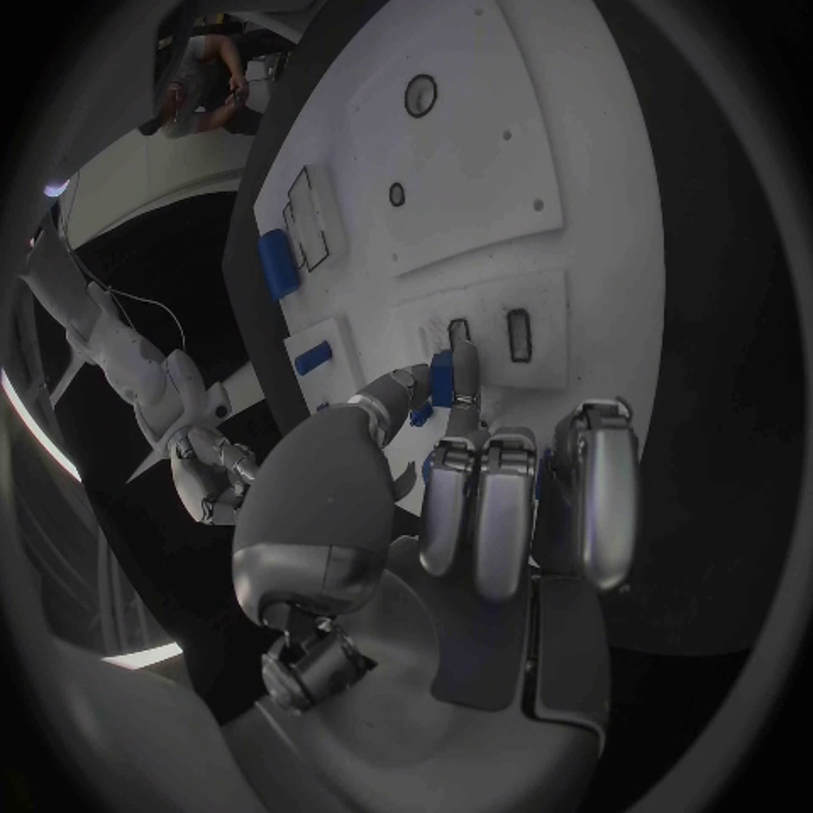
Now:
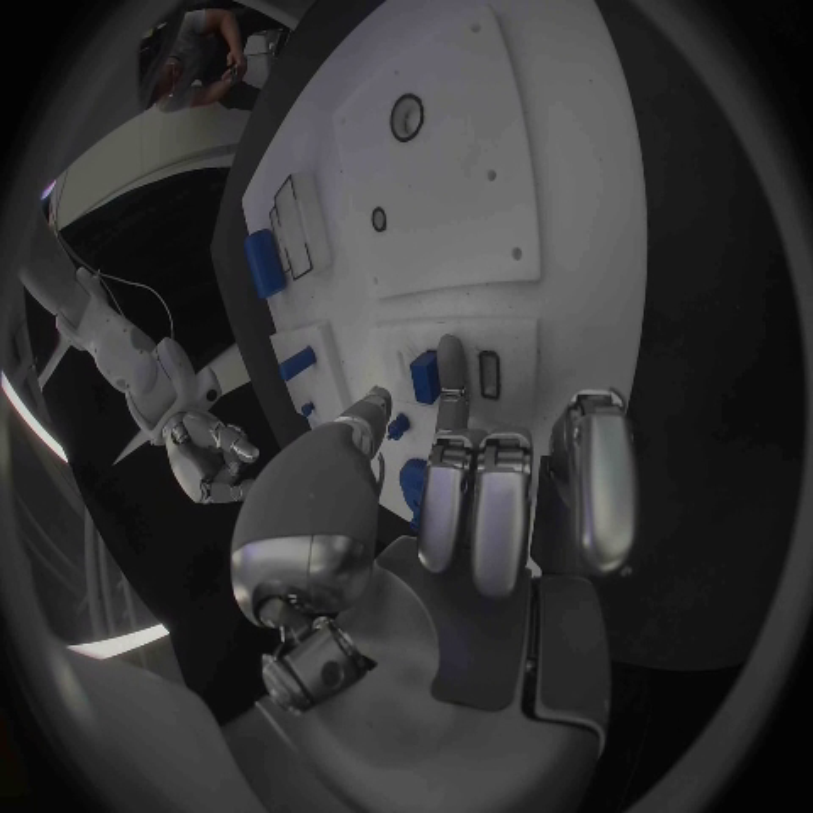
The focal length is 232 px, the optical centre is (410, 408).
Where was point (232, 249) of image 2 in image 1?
[244, 260]
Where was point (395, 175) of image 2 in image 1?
[412, 149]
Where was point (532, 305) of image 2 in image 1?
[557, 258]
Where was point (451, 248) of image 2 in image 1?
[472, 209]
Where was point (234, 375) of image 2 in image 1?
[246, 394]
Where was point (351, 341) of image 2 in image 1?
[369, 329]
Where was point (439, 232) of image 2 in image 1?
[459, 197]
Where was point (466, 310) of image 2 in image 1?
[490, 274]
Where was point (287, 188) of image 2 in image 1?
[301, 181]
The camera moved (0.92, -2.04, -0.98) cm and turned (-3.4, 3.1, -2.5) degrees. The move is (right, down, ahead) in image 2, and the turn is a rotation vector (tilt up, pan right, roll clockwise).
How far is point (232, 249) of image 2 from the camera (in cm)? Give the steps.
Match in image 1: (244, 260)
Lens distortion: too large to triangulate
Estimated depth ~ 31.7 cm
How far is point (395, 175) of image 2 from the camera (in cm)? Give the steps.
Match in image 1: (412, 149)
Lens distortion: too large to triangulate
Estimated depth ~ 10.3 cm
